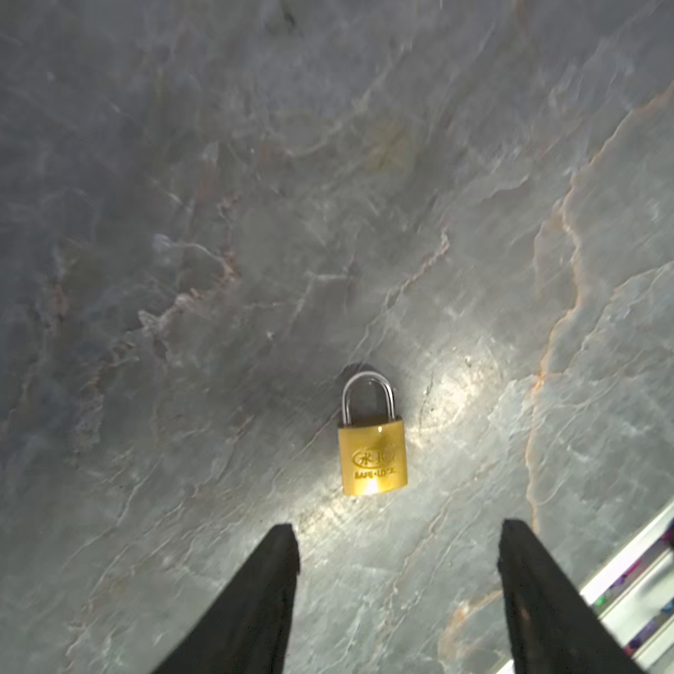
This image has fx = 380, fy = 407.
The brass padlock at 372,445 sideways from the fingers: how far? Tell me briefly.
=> Just about 6 mm to the left.
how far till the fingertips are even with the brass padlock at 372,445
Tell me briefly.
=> About 45 mm.
